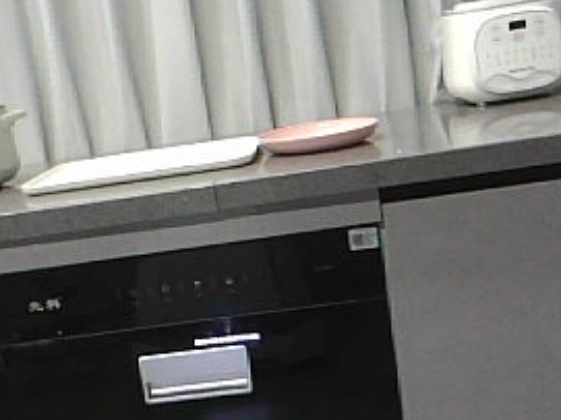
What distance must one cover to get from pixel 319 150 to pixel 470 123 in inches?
10.04

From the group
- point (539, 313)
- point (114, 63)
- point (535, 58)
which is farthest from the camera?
point (114, 63)

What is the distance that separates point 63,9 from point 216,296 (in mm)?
822

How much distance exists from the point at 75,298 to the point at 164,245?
0.514ft

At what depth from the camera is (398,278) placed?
4.791ft

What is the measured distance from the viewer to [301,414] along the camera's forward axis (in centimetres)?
150.7

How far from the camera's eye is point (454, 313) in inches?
57.86

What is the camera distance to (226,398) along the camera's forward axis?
4.931ft

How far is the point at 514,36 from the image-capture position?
180.0 cm

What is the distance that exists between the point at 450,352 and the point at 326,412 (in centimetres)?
20.0

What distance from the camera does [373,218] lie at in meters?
1.446

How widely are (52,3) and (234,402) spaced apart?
3.026ft

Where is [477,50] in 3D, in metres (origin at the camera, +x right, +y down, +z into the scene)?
(0.333, -0.270, 1.808)

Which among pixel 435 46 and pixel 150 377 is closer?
pixel 150 377

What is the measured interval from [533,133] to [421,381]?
38.3 cm

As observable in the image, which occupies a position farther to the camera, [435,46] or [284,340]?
[435,46]

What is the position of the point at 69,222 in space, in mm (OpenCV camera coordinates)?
(-299, 17, 1438)

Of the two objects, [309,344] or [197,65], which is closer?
[309,344]

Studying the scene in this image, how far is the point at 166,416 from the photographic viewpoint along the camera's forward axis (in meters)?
1.510

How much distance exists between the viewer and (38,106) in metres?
2.068

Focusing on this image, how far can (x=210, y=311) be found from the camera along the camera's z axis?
147.6 cm

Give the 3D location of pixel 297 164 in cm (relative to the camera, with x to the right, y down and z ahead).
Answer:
(2.3, -6.5, 149.4)

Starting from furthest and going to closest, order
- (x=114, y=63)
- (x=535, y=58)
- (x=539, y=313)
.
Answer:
(x=114, y=63) > (x=535, y=58) > (x=539, y=313)
